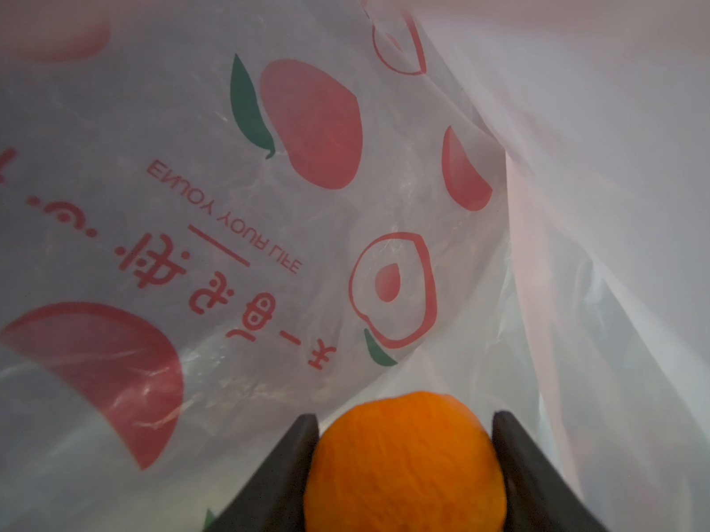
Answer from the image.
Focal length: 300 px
Tell me the distance between the camera and the orange tangerine at (405, 459). Answer in centimetres.
7.1
Could you work out how far sideways the hand must move to line up with the orange tangerine at (405, 459)? Answer in centimetres.
right 0.2
